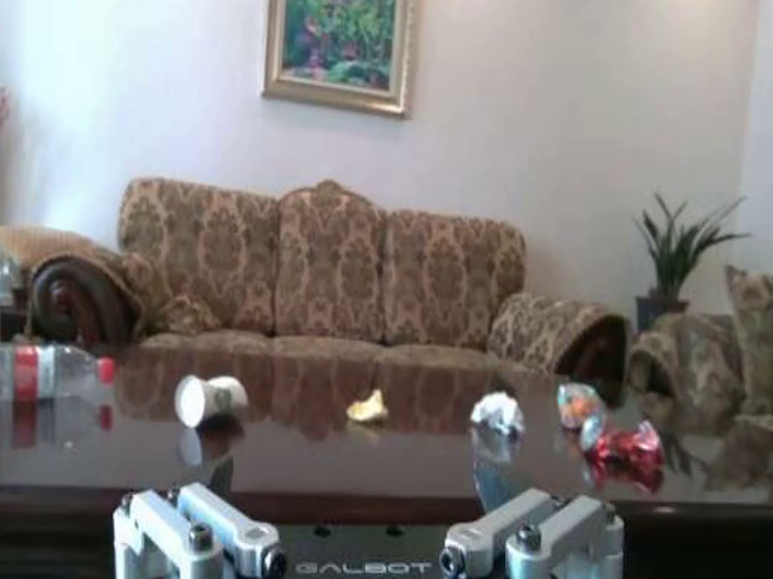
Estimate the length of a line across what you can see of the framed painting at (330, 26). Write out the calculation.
Physical span ≈ 79.5 cm
Opposite edges: (267, 22), (413, 32)
Span in pixels = √((413 − 267)² + (32 − 22)²) = 146 px
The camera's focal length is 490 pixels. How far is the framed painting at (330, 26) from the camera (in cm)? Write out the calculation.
Depth = focal length × physical span / span in pixels = 490 × 79.5 / 146 = 266.8 cm
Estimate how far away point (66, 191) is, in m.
2.498
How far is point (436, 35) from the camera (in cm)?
273.3
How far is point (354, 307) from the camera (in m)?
2.381
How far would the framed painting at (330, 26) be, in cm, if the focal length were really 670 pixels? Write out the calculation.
Depth = focal length × physical span / span in pixels = 670 × 79.5 / 146 = 364.8 cm
